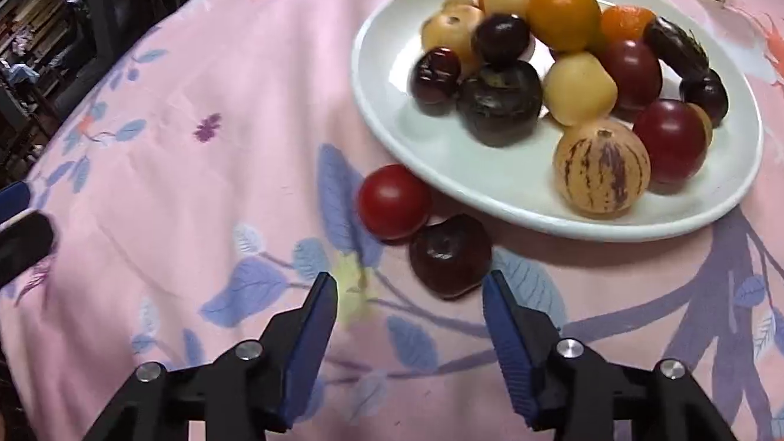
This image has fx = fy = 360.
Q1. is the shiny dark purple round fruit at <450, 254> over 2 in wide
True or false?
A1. False

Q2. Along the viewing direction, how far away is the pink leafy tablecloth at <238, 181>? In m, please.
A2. 0.195

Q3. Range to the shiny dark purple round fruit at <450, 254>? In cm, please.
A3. 13.2

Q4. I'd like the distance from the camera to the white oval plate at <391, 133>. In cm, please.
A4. 16.0

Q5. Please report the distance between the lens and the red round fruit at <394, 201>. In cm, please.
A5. 14.6

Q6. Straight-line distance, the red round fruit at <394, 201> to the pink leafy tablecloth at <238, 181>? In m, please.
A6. 0.106

